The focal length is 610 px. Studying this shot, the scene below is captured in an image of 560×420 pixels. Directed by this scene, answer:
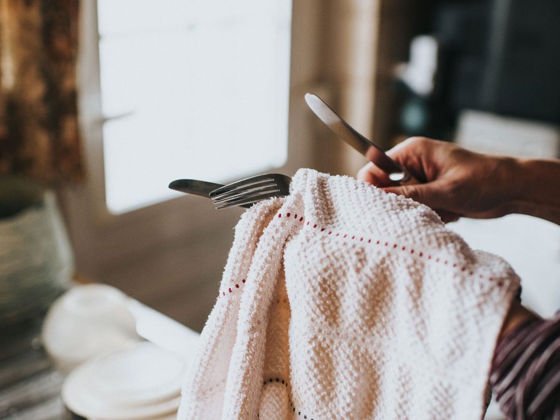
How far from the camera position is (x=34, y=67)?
120 centimetres

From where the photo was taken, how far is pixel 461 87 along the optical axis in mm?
1949

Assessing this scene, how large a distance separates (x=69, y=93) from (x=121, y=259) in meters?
0.54

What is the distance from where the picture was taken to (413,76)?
204 cm

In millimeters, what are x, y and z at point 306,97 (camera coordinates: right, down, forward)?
(26, -109, 594)

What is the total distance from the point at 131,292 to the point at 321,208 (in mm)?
1349

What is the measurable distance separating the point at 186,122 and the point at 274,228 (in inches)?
52.2

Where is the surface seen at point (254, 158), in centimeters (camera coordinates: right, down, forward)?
(-8, -17, 202)

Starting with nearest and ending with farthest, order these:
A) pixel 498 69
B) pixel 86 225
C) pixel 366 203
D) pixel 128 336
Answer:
pixel 366 203, pixel 128 336, pixel 86 225, pixel 498 69

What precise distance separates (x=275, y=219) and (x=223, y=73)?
1.40 m

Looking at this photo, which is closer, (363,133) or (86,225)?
(86,225)

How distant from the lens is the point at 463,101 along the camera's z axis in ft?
6.41

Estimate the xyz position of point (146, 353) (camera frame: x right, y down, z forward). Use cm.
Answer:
(-20, 21, 90)

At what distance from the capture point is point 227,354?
518 mm

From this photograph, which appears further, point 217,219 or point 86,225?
point 217,219

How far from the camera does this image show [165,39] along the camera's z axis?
1635 millimetres

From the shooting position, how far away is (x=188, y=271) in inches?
74.3

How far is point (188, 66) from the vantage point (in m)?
1.71

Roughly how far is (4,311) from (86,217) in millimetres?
482

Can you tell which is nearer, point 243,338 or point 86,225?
point 243,338

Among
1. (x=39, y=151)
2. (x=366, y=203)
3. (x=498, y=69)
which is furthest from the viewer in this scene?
(x=498, y=69)

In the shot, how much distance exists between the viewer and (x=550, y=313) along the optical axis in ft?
5.69

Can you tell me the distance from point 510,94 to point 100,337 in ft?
4.64
